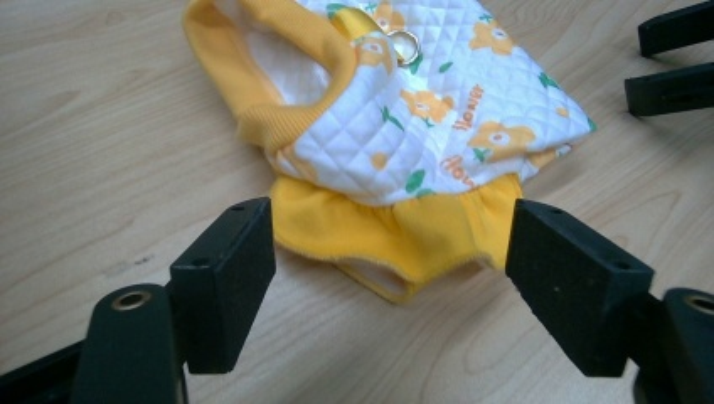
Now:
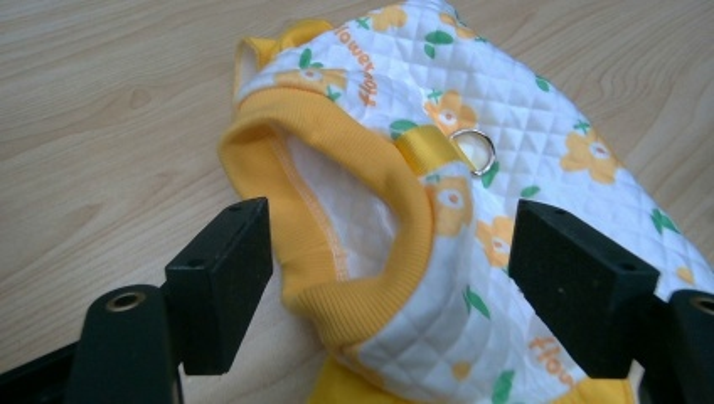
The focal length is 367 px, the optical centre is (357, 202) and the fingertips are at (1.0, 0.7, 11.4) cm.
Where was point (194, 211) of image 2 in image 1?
[163, 96]
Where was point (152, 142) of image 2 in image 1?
[125, 49]
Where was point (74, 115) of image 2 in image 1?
[53, 29]
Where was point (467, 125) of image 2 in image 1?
[397, 27]
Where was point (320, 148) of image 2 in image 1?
[268, 22]
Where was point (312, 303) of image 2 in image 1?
[253, 115]
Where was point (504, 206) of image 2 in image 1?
[427, 84]
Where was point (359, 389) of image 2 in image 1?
[299, 189]
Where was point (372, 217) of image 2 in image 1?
[313, 79]
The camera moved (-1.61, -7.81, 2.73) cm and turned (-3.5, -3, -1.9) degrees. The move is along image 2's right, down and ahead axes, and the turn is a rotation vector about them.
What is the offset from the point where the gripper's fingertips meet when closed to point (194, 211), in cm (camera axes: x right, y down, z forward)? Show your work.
Same point in image 1: (163, 96)
Lens distortion: small
With the camera's turn undone = (163, 96) rotated by (3.5, 3, 1.9) degrees = (187, 68)
Disparity in y = 68 - 211 = -143 px
Pixels from centre = 68 - 202 = -134 px
Depth = (focal length * move down - pixels from centre * move ahead) / disparity = (367 * (-7.81) - (-134) * 2.73) / (-143) = (-2866.27 - (-365.82)) / (-143) = -2500.45 / (-143) = 17.5 cm
Right of the camera = (x - centre x) * depth / focal length = (194 - 357) * 17.5 / 367 = -7.8 cm
Down from the camera = (y - centre y) * depth / focal length = (211 - 202) * 17.5 / 367 = 0.4 cm
Offset = (right, down, depth) - fingertips = (-7.8, 0.4, 17.5) - (1.0, 0.7, 11.4) = (-8.8, -0.3, 6.1) cm
Between the fingers? no
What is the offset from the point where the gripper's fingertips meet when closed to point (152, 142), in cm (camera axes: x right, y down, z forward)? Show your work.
Same point in image 1: (125, 49)
Lens distortion: small
With the camera's turn undone = (125, 49) rotated by (3.5, 3, 1.9) degrees = (151, 20)
Disparity in y = 20 - 142 = -122 px
Pixels from centre = 20 - 202 = -182 px
Depth = (focal length * move down - pixels from centre * move ahead) / disparity = (367 * (-7.81) - (-182) * 2.73) / (-122) = (-2866.27 - (-496.86)) / (-122) = -2369.41 / (-122) = 19.4 cm
Right of the camera = (x - centre x) * depth / focal length = (152 - 357) * 19.4 / 367 = -10.8 cm
Down from the camera = (y - centre y) * depth / focal length = (142 - 202) * 19.4 / 367 = -3.2 cm
Offset = (right, down, depth) - fingertips = (-10.8, -3.2, 19.4) - (1.0, 0.7, 11.4) = (-11.8, -3.9, 8.0) cm
Between the fingers? no
